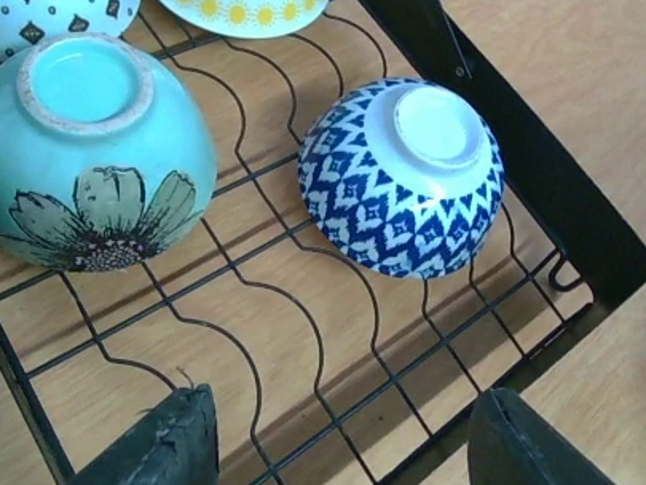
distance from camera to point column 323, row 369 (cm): 32.0
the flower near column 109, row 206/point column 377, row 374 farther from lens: point column 377, row 374
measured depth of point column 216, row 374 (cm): 30.6
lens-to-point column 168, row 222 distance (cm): 28.8
